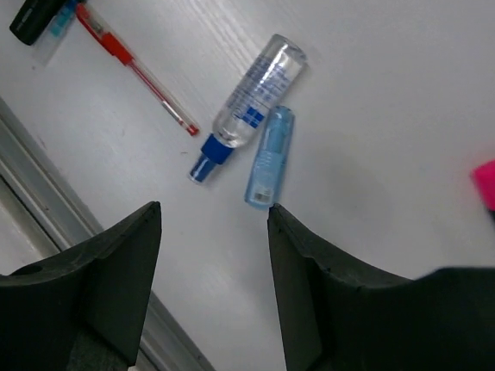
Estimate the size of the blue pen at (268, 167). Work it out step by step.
True size ≈ 8.6 cm
Opposite edges: (258, 208), (285, 107)
Apparent size = sqrt((285 - 258)^2 + (208 - 107)^2) = 105 px
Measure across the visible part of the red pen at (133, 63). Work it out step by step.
True size ≈ 15.0 cm
Opposite edges: (77, 6), (199, 130)
Apparent size = sqrt((199 - 77)^2 + (130 - 6)^2) = 174 px
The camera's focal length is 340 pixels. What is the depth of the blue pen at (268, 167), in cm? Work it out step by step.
Depth = focal length * true size / apparent size = 340 * 8.6 / 105 = 27.8 cm
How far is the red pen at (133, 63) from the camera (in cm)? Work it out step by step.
Depth = focal length * true size / apparent size = 340 * 15.0 / 174 = 29.3 cm
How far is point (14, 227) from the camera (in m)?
0.33
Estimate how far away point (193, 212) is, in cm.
30.3
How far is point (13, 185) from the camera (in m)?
0.33
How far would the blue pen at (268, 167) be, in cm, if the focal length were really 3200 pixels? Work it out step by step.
Depth = focal length * true size / apparent size = 3200 * 8.6 / 105 = 262.1 cm
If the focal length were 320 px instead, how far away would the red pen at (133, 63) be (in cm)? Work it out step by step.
Depth = focal length * true size / apparent size = 320 * 15.0 / 174 = 27.6 cm
